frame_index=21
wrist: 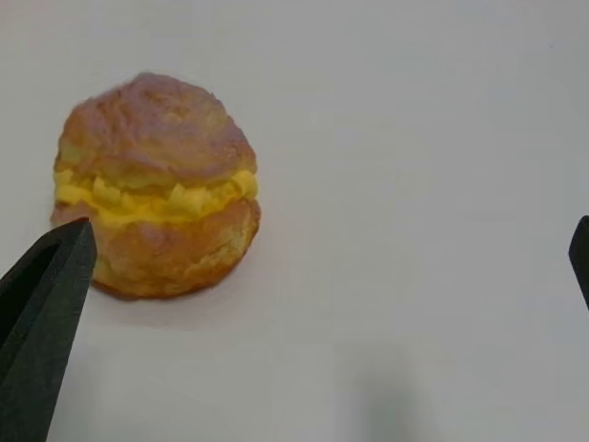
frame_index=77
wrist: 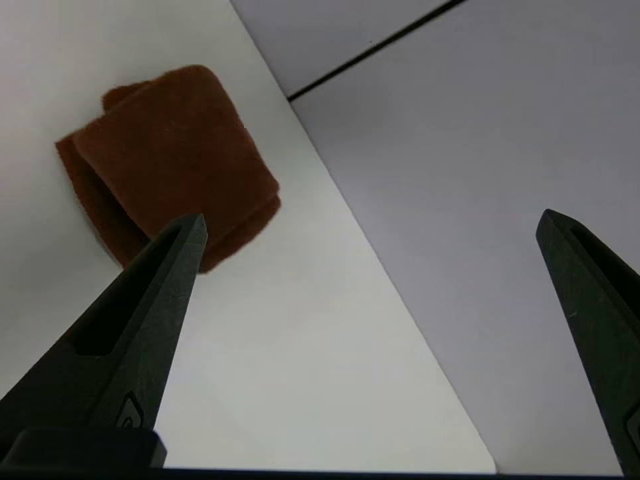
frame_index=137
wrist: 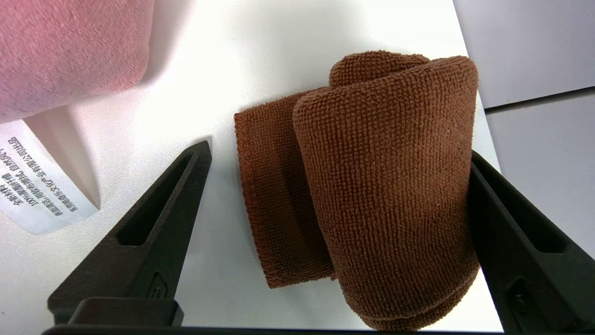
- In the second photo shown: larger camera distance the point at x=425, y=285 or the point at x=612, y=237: point at x=425, y=285
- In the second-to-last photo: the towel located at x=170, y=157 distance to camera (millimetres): 204
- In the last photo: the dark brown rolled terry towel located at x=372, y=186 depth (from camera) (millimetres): 87
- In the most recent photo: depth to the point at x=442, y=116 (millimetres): 84
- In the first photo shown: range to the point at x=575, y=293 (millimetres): 244
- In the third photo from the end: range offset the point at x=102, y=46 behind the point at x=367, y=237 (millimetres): 76
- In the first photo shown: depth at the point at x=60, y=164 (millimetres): 212
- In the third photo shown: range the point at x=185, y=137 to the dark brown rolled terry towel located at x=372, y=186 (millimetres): 78
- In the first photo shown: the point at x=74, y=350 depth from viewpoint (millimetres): 205
